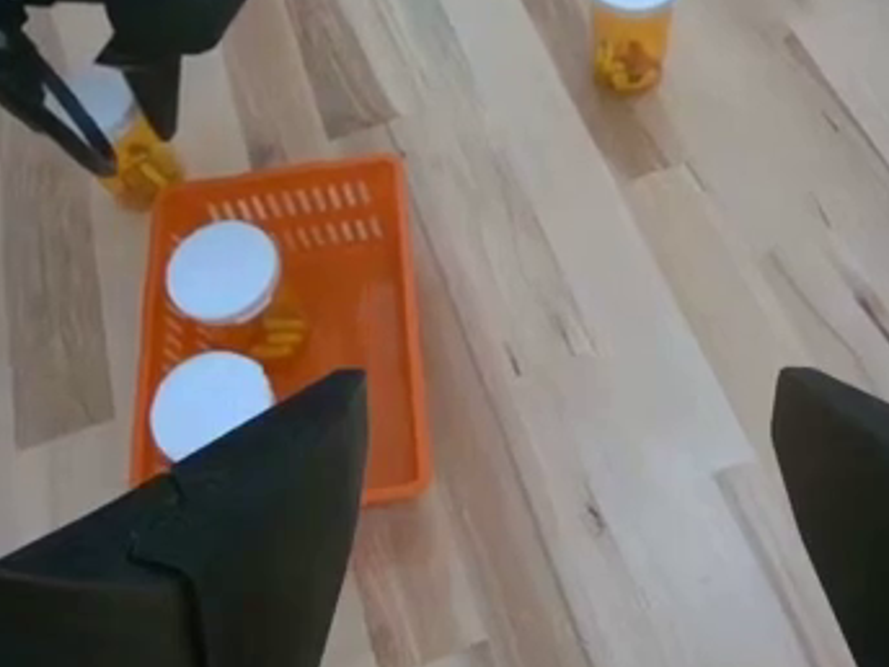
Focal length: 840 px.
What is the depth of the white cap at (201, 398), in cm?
29.8
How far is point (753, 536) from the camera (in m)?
0.339
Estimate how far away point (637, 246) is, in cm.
40.7
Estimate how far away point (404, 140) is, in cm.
45.0
